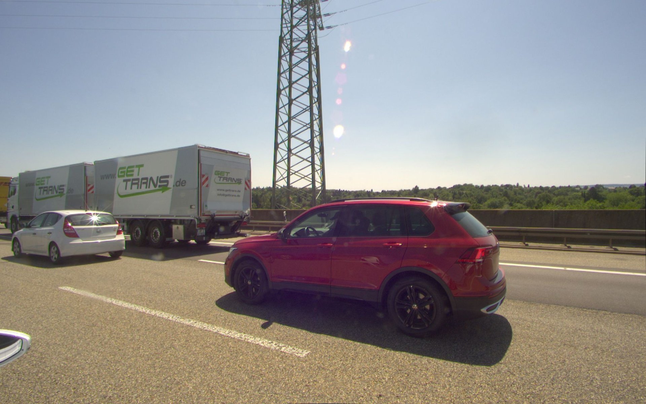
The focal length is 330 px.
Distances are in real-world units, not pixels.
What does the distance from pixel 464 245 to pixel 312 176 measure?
1703 inches

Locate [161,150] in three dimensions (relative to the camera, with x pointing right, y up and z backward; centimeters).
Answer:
(-613, 209, -1249)

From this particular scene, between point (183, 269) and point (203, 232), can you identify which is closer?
point (183, 269)

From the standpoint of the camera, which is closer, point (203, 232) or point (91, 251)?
point (91, 251)

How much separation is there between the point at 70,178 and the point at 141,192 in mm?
6574

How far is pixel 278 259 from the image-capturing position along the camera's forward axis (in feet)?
16.2

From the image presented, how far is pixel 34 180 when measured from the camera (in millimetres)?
19085

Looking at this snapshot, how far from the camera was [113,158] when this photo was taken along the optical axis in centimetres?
1426

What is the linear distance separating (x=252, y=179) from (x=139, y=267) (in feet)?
19.3

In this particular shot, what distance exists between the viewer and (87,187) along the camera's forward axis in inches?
622

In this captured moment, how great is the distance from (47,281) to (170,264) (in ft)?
8.62

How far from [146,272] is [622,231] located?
14.9m

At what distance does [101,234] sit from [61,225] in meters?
0.97

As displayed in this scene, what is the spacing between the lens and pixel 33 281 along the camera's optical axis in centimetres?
697

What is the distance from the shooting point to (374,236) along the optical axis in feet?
13.8

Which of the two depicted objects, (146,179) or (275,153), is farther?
(275,153)

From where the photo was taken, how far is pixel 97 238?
9.63 metres

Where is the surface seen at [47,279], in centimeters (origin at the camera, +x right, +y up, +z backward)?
(-592, -148, -708)

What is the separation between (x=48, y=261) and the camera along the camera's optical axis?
9680mm

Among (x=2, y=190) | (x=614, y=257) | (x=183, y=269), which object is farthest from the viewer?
(x=2, y=190)

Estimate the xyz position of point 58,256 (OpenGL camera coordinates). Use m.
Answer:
(-7.32, -1.29, -9.11)

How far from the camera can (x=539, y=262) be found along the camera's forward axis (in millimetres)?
9615

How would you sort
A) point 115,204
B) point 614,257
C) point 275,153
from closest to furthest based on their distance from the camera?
point 614,257, point 115,204, point 275,153
